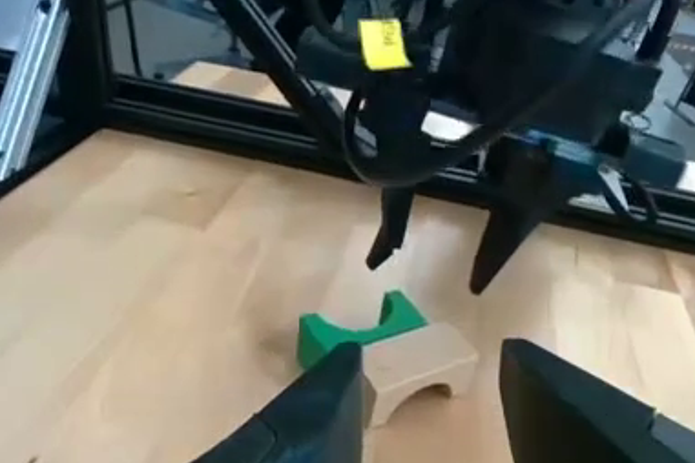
### how far from the tan arch block at <416, 372> are the gripper tips right now
(in inches) No need to be exact.
7

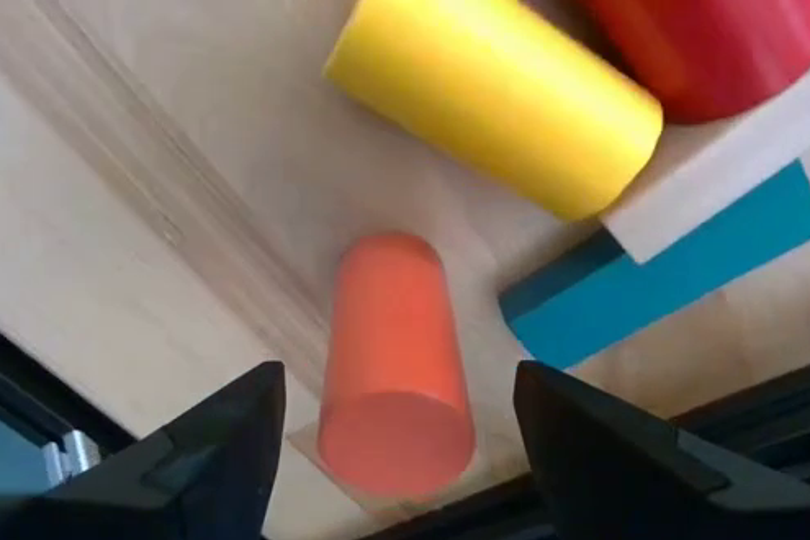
### how far from the yellow cylinder at <501, 82> are the gripper tips right now
(in inches) No need to be exact.
2

